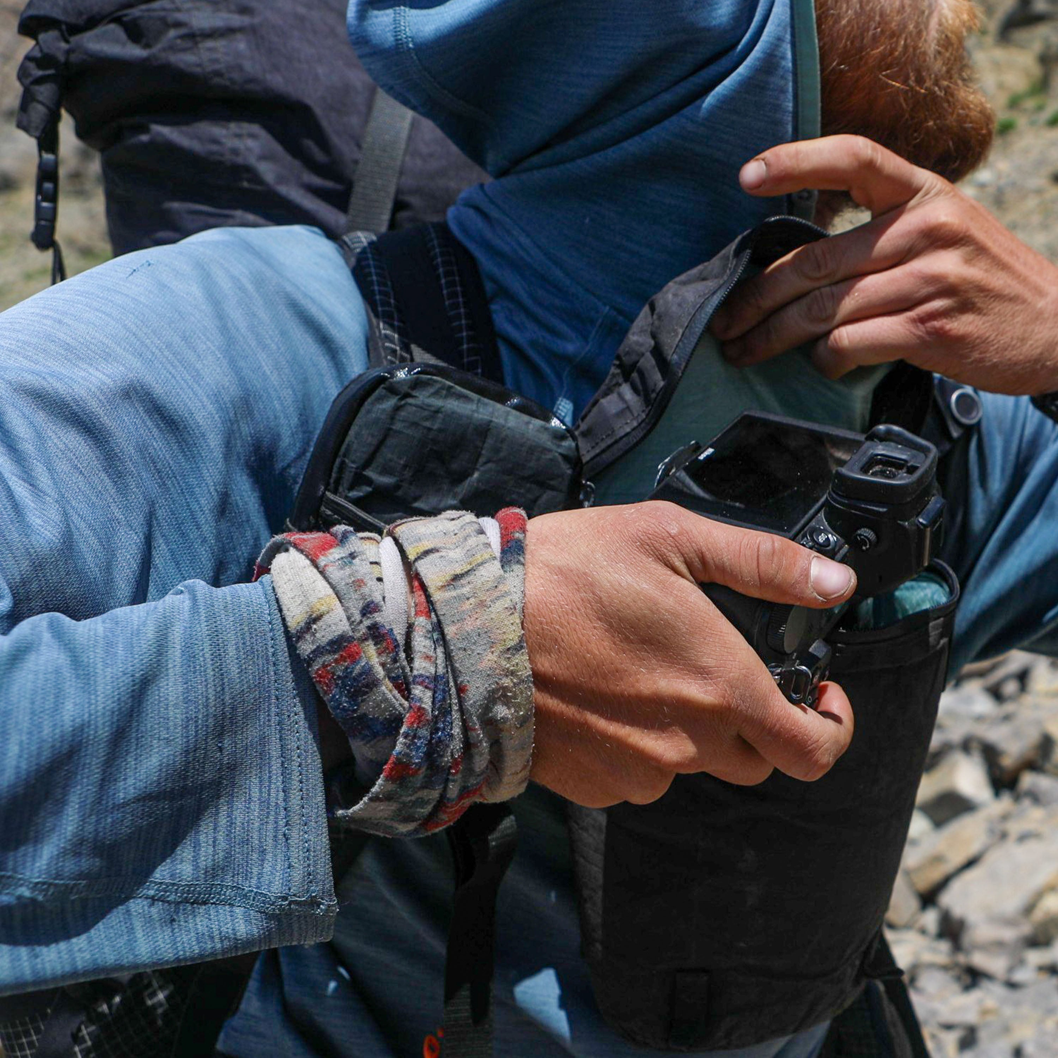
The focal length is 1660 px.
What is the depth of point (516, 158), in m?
0.769
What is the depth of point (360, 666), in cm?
56.4
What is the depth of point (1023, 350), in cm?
76.0
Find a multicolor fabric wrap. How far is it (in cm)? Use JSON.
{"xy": [420, 676], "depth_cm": 56.7}
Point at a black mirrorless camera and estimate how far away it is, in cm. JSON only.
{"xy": [815, 513], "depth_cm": 63.3}
